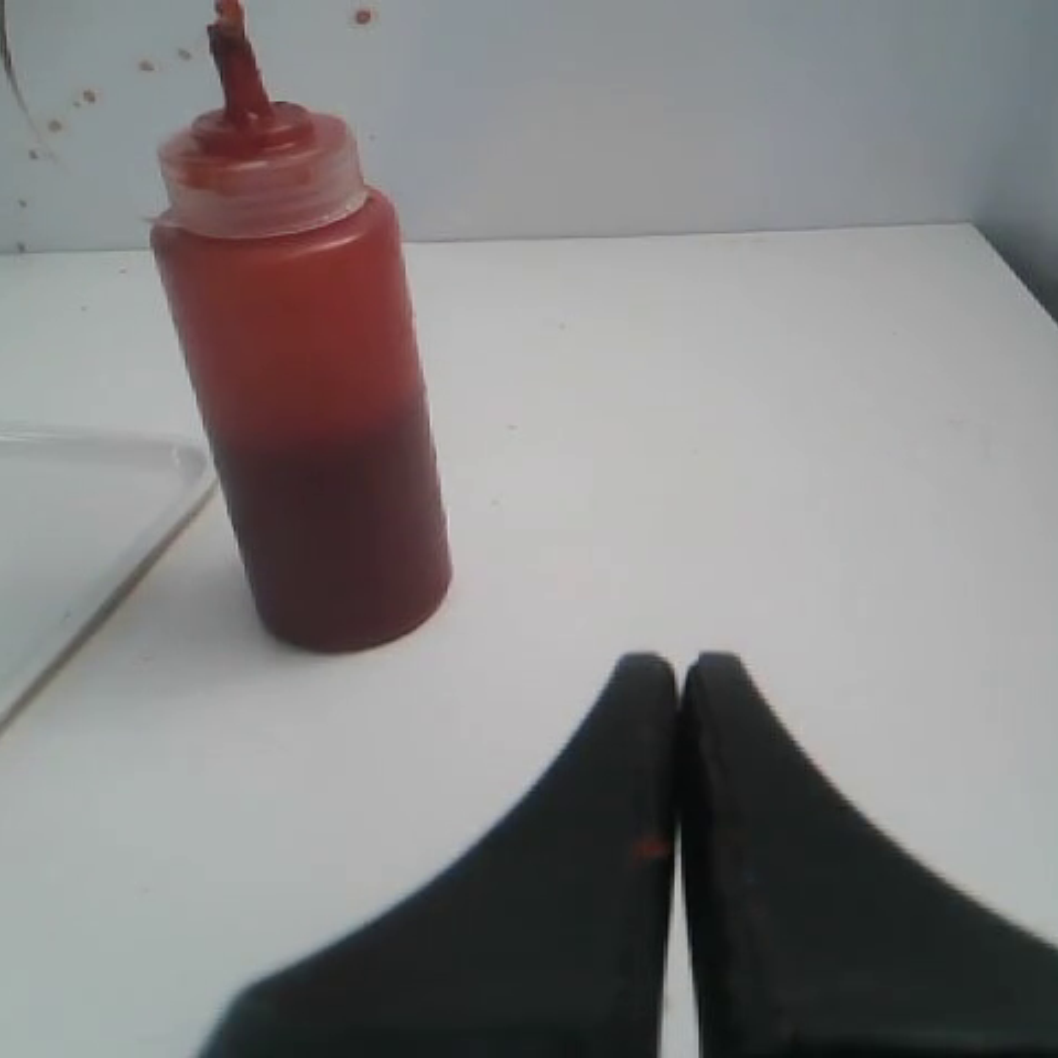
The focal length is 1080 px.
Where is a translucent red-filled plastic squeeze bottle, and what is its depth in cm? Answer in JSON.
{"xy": [278, 254], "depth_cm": 29.6}
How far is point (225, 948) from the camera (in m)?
0.28
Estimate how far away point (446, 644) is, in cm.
37.8
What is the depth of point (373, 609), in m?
0.37
